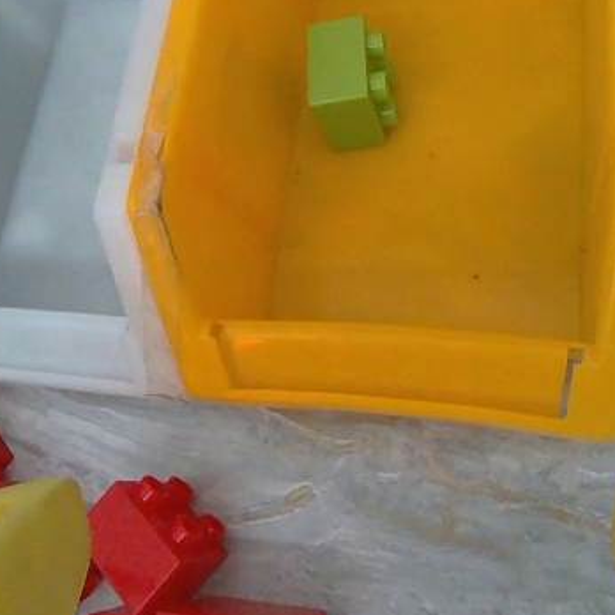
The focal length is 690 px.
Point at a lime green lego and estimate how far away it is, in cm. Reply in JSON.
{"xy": [350, 69], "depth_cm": 21.7}
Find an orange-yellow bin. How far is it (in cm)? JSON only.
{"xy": [456, 271], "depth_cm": 21.9}
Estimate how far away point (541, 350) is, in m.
0.165
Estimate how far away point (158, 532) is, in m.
0.190
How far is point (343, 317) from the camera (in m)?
0.224
